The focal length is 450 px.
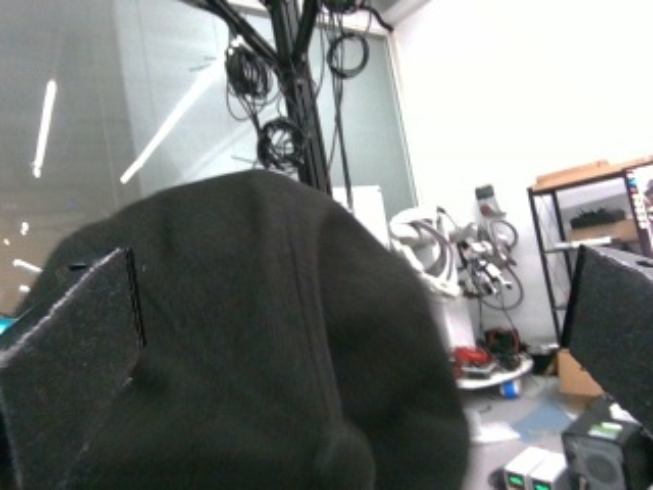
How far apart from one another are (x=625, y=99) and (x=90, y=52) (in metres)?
3.103

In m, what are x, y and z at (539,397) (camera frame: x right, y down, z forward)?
(1.258, 0.900, 2.676)

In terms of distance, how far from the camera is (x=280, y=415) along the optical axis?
0.394 feet

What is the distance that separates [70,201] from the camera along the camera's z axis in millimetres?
2194

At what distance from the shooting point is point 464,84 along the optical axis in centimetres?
349.4

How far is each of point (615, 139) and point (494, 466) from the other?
2092 millimetres

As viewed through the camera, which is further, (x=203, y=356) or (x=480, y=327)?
(x=480, y=327)

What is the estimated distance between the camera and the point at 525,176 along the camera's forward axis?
126.94 inches

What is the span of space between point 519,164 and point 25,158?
10.142 ft

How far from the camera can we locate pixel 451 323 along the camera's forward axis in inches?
123.29

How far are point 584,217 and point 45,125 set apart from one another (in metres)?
3.202

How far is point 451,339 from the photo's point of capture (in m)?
3.121

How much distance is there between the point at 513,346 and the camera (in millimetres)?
3078

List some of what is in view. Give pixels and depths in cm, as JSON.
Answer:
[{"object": "hat", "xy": [280, 337], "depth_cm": 13.3}]

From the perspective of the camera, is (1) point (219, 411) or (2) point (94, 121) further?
(2) point (94, 121)

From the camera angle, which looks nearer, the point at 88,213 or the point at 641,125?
the point at 88,213

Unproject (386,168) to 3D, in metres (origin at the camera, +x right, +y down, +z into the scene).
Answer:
(0.485, -0.622, 3.638)

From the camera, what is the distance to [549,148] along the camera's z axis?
308.5 cm
